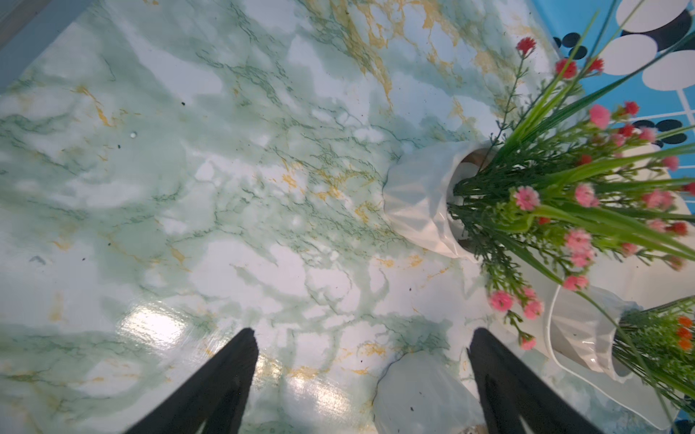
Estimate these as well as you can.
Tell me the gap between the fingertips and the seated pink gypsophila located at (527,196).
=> 4 inches
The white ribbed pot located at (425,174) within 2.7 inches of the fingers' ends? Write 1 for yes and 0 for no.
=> 0
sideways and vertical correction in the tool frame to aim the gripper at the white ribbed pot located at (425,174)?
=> 2 inches right, 1 inch up
